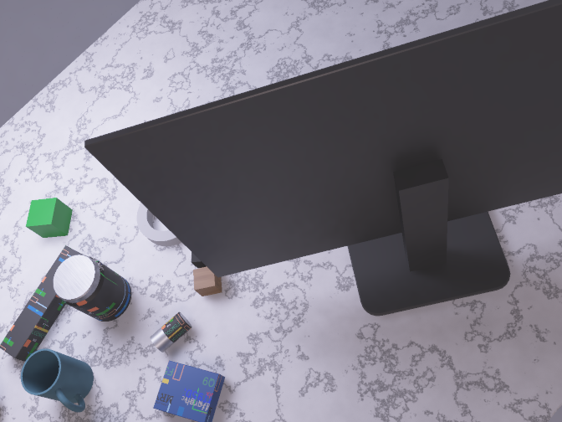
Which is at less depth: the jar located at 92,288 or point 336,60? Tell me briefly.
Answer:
The jar located at 92,288, I think.
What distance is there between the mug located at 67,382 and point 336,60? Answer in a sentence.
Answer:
It's about 28.9 inches.
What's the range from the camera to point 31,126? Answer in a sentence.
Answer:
The camera is 48.2 inches from point 31,126.
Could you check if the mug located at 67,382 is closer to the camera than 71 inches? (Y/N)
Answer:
Y
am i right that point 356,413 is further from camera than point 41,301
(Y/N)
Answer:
N
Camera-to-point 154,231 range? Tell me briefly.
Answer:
About 39.6 inches.
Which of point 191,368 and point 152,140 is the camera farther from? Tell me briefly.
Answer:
Point 191,368, by depth.
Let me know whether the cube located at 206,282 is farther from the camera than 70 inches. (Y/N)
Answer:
N
